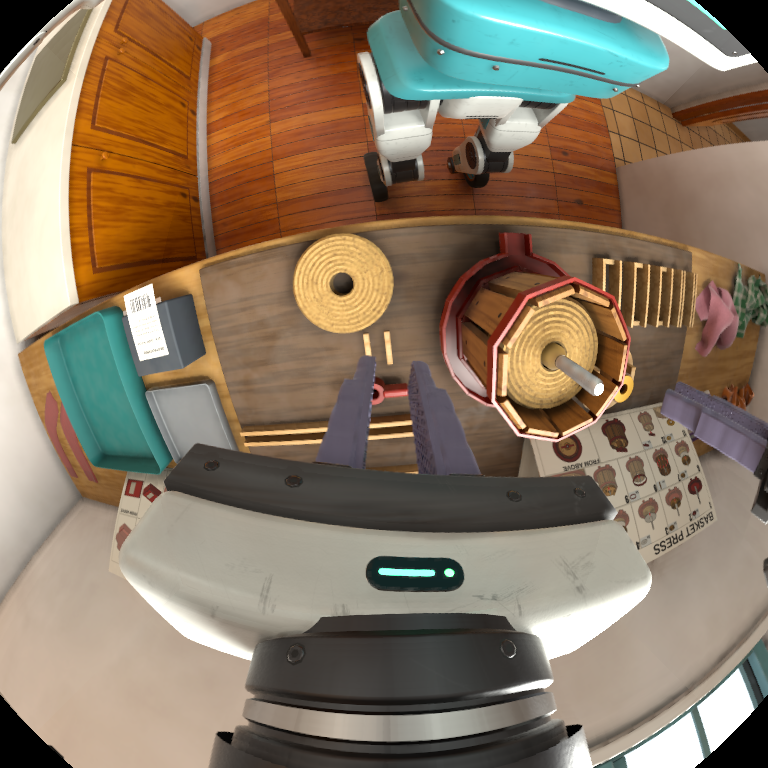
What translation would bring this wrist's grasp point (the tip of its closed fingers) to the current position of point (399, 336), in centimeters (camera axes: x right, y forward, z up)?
(1.7, 22.1, 6.2)

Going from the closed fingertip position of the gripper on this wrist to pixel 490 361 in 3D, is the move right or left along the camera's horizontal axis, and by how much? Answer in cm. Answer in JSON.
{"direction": "right", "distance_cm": 9.4}

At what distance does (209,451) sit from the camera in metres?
0.07

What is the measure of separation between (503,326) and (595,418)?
16.8 centimetres

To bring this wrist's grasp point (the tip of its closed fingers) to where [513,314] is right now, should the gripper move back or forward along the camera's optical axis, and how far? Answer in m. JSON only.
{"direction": "forward", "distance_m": 0.034}

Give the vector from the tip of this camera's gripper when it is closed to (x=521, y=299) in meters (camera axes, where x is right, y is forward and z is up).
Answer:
(0.117, 0.031, 0.069)

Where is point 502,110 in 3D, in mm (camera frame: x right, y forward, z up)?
(199, 320, 459)

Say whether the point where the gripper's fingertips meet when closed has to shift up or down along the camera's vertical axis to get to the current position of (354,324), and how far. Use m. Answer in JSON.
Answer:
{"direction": "up", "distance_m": 0.073}

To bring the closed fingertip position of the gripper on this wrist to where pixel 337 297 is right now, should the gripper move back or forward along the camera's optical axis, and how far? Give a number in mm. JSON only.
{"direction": "forward", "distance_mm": 170}

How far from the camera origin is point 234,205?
1061mm

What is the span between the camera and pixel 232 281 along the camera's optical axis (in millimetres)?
396

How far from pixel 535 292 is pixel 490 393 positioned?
0.345 ft

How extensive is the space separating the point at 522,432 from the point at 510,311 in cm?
12.9

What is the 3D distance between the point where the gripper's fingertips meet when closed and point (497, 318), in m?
0.14

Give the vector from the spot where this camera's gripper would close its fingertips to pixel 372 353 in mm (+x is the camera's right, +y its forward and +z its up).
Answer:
(-23, 232, 38)

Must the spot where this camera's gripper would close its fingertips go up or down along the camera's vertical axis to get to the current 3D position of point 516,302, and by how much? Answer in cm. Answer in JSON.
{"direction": "up", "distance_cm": 6.7}

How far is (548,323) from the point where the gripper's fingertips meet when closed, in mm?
189

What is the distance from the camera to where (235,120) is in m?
0.88

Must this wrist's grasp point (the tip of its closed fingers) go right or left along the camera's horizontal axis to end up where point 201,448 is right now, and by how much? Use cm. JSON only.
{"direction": "left", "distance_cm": 5.9}

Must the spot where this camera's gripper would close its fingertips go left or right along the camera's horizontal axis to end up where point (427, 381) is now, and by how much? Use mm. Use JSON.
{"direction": "right", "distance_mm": 19}
